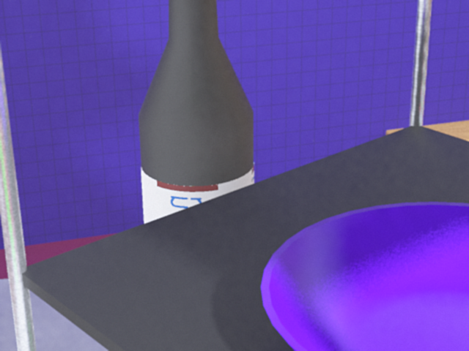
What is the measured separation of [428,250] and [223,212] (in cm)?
11.6

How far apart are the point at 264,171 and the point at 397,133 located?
2436mm

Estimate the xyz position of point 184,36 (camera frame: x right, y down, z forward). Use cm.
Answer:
(-3.1, -8.7, 56.7)

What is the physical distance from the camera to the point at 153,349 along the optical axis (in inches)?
14.16

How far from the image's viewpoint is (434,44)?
301.1cm

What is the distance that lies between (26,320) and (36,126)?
2368 mm

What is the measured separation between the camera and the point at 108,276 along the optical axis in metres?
0.413

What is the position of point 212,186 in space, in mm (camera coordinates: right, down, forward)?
(-14, 7, 584)

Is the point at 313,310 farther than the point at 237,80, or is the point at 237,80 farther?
the point at 237,80

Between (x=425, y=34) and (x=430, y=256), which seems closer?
(x=430, y=256)

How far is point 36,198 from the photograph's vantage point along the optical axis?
2.819 meters

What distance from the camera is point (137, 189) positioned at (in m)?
2.906

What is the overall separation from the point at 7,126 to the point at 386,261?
0.174 meters

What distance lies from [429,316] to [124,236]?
0.156 meters

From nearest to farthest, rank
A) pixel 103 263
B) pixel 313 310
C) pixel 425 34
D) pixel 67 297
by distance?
pixel 313 310 < pixel 67 297 < pixel 103 263 < pixel 425 34

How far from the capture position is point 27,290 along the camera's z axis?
422 millimetres

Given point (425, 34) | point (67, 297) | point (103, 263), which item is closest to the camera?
point (67, 297)

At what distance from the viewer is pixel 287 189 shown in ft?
1.638

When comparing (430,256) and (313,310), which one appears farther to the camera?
(430,256)

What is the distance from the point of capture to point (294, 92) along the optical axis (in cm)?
293.3

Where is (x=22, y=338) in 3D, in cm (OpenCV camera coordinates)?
(-10.0, 7.7, 42.9)

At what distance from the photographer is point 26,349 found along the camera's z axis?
432 millimetres

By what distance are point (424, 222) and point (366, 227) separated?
0.028 meters
